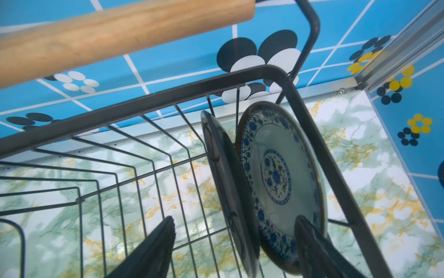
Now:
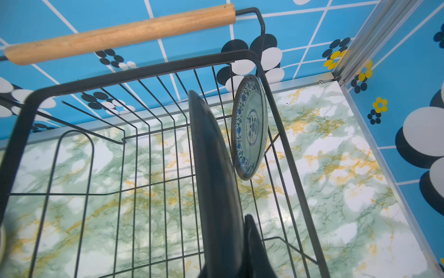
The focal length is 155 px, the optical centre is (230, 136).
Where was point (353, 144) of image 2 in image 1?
[388, 178]
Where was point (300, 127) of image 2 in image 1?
hidden
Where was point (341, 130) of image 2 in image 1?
[374, 159]
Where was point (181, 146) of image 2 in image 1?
[164, 185]
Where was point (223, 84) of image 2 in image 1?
[220, 95]
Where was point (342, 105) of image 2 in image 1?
[373, 124]
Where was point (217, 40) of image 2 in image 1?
[214, 40]
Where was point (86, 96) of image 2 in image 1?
[18, 117]
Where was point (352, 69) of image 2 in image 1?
[385, 76]
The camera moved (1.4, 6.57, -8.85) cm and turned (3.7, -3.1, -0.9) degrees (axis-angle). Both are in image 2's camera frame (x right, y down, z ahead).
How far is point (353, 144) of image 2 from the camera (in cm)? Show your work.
Same point in image 1: (388, 178)
Lens distortion: small
Corrected for the turn = (388, 178) rotated by (-3.7, 3.1, 0.9) degrees = (409, 195)
Disparity in x = 409 - 353 = 56 px
Pixels from centre = 409 - 230 = 179 px
Depth = (focal length × move right - pixels from centre × move ahead) / disparity = (155 × 1.4 - 179 × (-8.85)) / 56 = (217 - (-1584.15)) / 56 = 1801.15 / 56 = 32.2 cm
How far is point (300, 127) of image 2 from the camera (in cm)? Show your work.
Same point in image 1: hidden, so can't triangulate
Depth ≈ 33.5 cm
